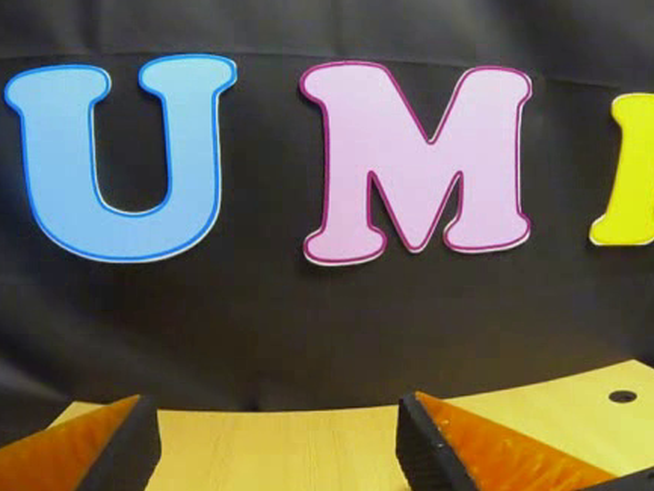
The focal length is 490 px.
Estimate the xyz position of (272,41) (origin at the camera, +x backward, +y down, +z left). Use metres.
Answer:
(-0.591, -0.309, 0.070)

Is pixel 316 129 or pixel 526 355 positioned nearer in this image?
pixel 316 129

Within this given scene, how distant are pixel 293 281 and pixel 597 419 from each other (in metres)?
0.576

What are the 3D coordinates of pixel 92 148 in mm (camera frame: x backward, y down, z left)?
(-587, -144, 317)

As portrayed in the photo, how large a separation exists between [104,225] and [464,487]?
2.068ft

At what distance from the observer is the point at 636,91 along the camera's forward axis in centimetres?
67.8

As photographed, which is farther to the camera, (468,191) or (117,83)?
(468,191)

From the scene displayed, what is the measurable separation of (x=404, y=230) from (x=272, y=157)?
221mm

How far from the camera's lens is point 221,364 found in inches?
28.55

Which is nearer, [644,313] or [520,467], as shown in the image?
[520,467]

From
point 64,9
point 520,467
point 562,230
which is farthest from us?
point 562,230

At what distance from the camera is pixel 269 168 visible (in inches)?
25.16

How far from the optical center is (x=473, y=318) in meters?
0.753

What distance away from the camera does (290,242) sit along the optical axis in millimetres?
677

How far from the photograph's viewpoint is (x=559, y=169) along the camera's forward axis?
700 millimetres

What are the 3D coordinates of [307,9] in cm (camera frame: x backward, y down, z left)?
(-58.6, -36.3, 2.1)

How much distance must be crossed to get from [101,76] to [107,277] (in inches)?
12.87

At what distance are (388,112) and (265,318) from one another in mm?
381

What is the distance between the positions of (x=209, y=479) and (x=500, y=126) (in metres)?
0.713

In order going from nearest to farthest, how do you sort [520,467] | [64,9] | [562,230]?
[520,467]
[64,9]
[562,230]

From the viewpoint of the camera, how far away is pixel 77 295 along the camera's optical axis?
2.147ft

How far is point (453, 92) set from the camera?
646mm

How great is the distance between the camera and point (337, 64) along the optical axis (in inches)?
24.04
